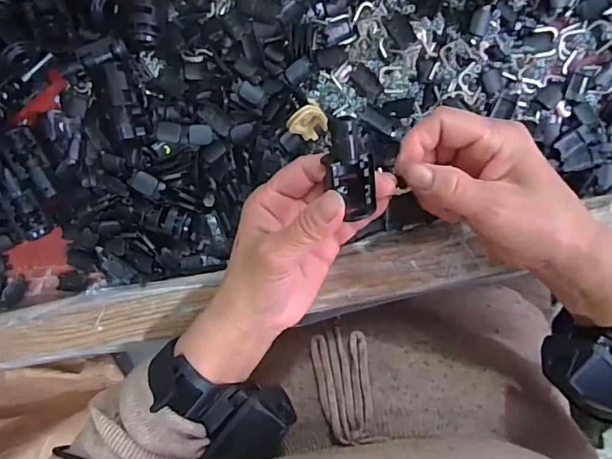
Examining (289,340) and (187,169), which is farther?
(289,340)

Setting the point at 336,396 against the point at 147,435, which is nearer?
the point at 147,435

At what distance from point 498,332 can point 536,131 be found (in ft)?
0.584

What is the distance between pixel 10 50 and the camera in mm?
276

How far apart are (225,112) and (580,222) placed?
8.56 inches

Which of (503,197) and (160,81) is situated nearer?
(503,197)

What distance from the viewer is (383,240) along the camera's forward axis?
0.337m

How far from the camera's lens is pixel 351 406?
0.328 meters

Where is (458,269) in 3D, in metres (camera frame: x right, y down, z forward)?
(0.107, 0.028, 0.336)

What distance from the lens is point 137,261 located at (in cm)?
33.2

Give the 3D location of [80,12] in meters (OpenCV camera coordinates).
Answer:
(-0.151, -0.145, 0.296)

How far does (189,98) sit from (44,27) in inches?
4.12

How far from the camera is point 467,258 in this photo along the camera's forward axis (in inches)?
13.19

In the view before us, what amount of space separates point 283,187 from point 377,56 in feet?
0.405

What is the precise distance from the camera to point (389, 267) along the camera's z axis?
0.334m

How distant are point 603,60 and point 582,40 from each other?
1.9 cm

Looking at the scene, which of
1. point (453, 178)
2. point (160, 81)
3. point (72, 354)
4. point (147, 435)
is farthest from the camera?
point (72, 354)

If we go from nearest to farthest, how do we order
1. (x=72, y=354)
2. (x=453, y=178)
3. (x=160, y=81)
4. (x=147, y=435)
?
1. (x=453, y=178)
2. (x=147, y=435)
3. (x=160, y=81)
4. (x=72, y=354)

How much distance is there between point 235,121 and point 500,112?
180mm

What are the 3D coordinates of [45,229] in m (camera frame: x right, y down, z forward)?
(-0.189, 0.000, 0.319)

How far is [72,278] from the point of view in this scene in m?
0.342

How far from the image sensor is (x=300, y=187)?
0.268m

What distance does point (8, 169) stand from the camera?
311 mm
